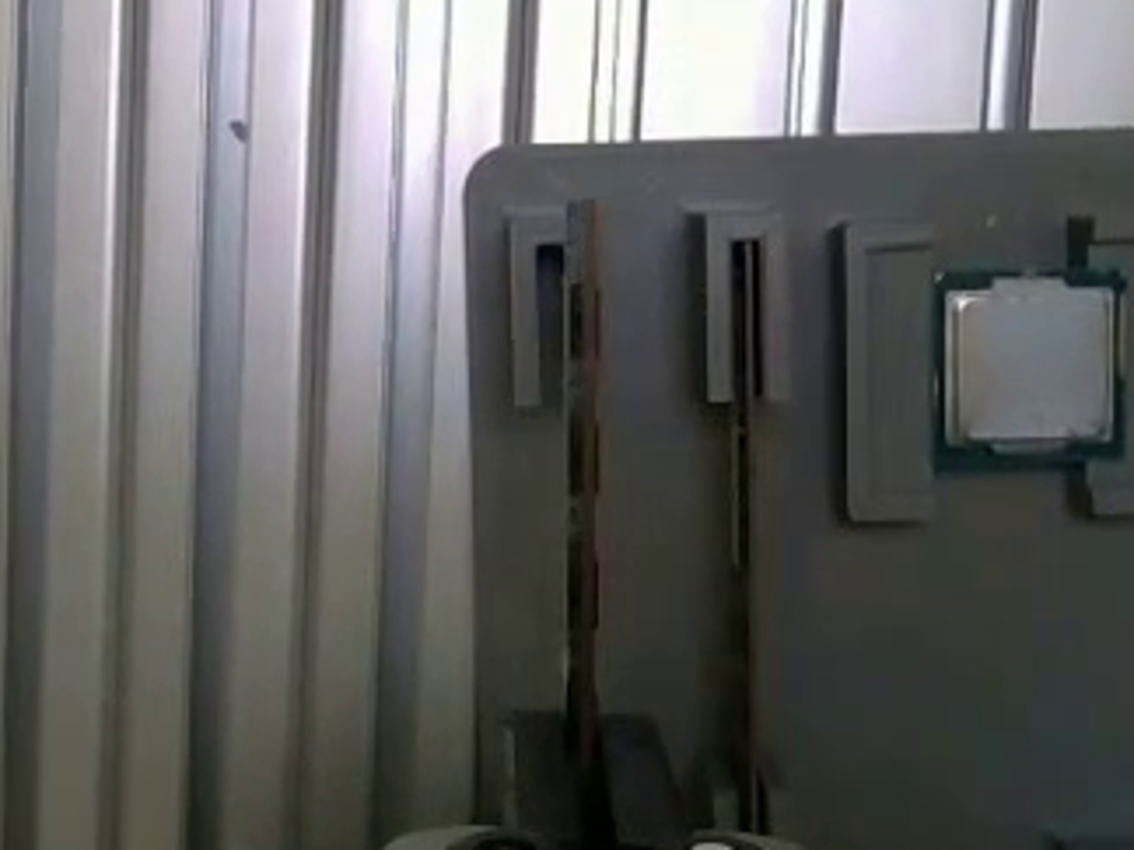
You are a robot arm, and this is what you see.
Query: Set the gripper width for the square silver processor chip: how wide is it?
A) 0.033 m B) 0.020 m
Result: A
Query: Please report the distance between the lens and the square silver processor chip.
A) 0.170 m B) 0.261 m
Result: B
